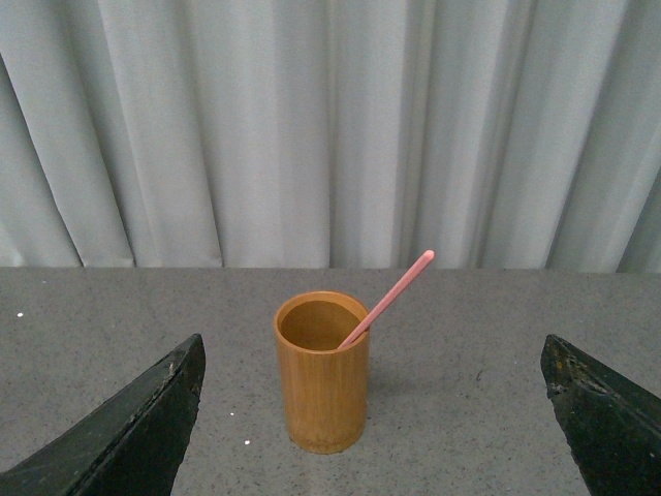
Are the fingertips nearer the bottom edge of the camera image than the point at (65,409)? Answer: no
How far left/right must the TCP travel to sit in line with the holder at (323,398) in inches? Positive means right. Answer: -0.6
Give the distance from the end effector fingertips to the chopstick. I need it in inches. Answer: 8.1
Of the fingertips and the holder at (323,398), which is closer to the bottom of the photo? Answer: the holder at (323,398)
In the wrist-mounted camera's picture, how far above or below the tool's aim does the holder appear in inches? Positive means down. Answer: +8.1
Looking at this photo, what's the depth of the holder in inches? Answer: 13.4
